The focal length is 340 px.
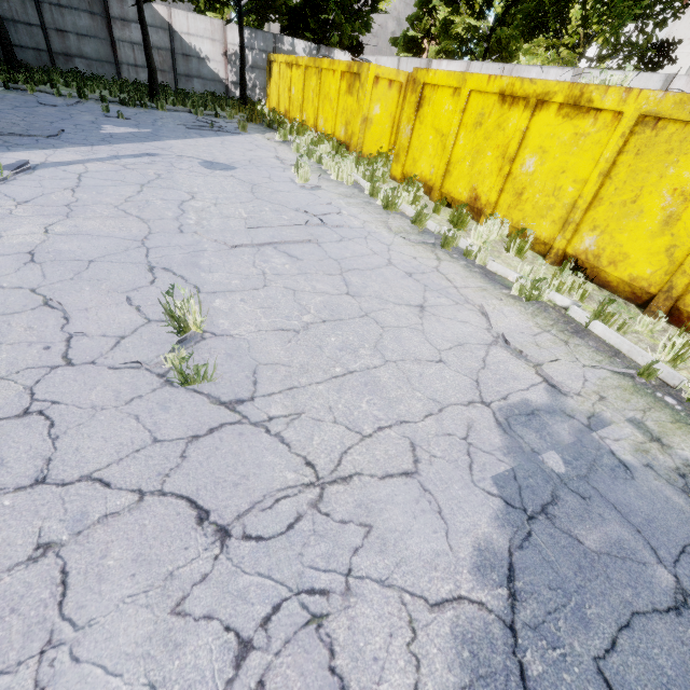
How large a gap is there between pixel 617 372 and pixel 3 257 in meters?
6.74

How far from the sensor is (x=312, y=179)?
27.8 ft

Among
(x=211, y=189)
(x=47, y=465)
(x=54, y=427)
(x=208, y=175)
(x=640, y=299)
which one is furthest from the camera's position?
(x=208, y=175)

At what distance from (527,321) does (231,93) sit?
82.9 feet

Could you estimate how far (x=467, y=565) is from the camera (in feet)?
6.39

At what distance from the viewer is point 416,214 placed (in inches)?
258

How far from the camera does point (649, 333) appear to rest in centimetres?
470

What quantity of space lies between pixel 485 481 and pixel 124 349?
299cm

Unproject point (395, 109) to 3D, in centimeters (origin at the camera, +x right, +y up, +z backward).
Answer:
(168, 788, -1154)

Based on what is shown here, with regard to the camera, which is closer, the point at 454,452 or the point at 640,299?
the point at 454,452

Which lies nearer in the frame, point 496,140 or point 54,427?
point 54,427

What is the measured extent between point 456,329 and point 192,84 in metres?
25.2

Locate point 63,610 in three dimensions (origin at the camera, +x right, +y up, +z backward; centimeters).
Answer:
(-124, -117, -152)

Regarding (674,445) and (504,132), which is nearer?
(674,445)

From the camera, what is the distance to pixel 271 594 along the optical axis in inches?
66.6

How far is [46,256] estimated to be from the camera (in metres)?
3.82

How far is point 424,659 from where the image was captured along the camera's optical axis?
62.6 inches

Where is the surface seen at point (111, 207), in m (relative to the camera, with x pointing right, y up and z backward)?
(-3.51, 2.07, -5.19)

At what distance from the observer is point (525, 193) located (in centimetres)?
666

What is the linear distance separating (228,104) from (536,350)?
71.0 ft

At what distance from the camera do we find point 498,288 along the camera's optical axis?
5.12 m

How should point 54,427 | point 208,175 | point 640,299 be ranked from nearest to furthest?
point 54,427
point 640,299
point 208,175

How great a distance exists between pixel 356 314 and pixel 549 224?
4.75 metres
